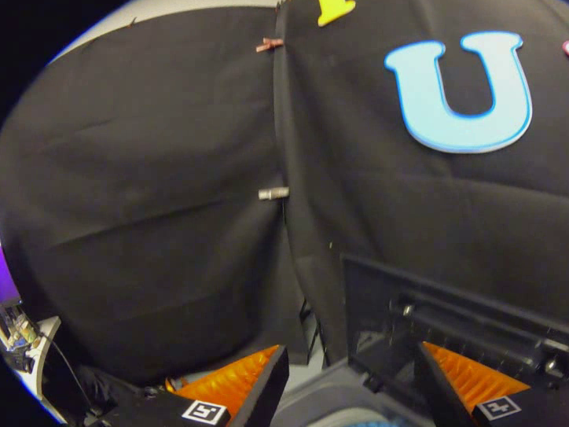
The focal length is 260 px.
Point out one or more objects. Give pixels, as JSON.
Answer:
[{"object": "top-loading washing machine", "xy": [314, 414]}]

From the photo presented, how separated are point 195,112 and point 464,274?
96.5cm

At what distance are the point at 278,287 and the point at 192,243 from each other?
409 millimetres

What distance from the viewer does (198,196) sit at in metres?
0.842

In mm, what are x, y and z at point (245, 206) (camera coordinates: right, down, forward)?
(-140, -31, 917)

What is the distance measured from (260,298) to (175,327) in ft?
1.246

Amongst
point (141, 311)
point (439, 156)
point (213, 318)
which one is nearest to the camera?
point (439, 156)

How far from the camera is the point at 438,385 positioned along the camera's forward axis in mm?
72

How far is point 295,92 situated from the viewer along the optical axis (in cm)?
83.4

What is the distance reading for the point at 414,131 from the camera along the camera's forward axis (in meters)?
0.489

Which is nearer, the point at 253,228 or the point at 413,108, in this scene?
the point at 413,108

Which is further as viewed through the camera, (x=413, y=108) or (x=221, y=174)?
(x=221, y=174)

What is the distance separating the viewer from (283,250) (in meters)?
0.995

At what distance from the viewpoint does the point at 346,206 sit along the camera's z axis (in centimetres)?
74.9

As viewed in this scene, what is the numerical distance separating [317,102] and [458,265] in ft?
2.237

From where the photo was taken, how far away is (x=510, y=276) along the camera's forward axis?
0.341 meters

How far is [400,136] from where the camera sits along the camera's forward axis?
0.528 m

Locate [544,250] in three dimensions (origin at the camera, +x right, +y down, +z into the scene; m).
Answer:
(0.446, 0.057, 0.274)
